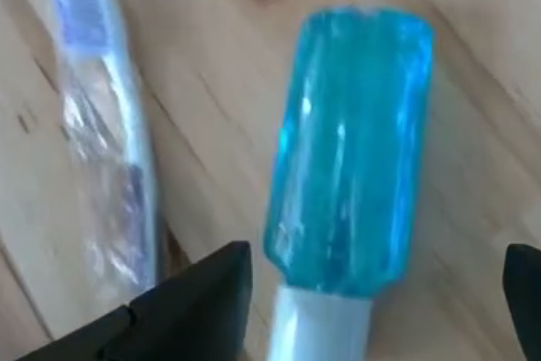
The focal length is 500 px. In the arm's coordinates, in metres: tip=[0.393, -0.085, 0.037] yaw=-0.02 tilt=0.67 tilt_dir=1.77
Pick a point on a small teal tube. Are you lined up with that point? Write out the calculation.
Small teal tube: at (349, 153)
Where the gripper would land if it went straight down: (383, 276)
Offset right in the picture ≈ -0.007 m
Offset up in the picture ≈ 0.027 m
Picture right, in the arm's axes = (cos(yaw), sin(yaw)) = (cos(-0.02), sin(-0.02)) = (1.000, -0.020)
Picture up, in the arm's axes = (-sin(yaw), cos(yaw)) = (0.020, 1.000)
Move = offset right * picture right + offset up * picture up = -0.007 * (1.000, -0.020) + 0.027 * (0.020, 1.000) = (-0.006, 0.027) m
Target = tip + move = (0.393, -0.085) + (-0.006, 0.027) = (0.387, -0.058) m
Length of the move = sqrt((-0.006)^2 + 0.027^2) = 0.028 m
Lined up (within 0.02 m)? 0.028 >= 0.02, so no
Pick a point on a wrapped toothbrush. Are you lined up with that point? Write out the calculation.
Wrapped toothbrush: at (102, 168)
Where the gripper would land if it went straight down: (383, 276)
Offset right in the picture ≈ -0.084 m
Offset up in the picture ≈ 0.035 m
Picture right, in the arm's axes = (cos(yaw), sin(yaw)) = (cos(-0.02), sin(-0.02)) = (1.000, -0.020)
Picture up, in the arm's axes = (-sin(yaw), cos(yaw)) = (0.020, 1.000)
Move = offset right * picture right + offset up * picture up = -0.084 * (1.000, -0.020) + 0.035 * (0.020, 1.000) = (-0.083, 0.037) m
Target = tip + move = (0.393, -0.085) + (-0.083, 0.037) = (0.310, -0.048) m
Length of the move = sqrt((-0.083)^2 + 0.037^2) = 0.091 m
Lined up (within 0.02 m)? 0.091 >= 0.02, so no
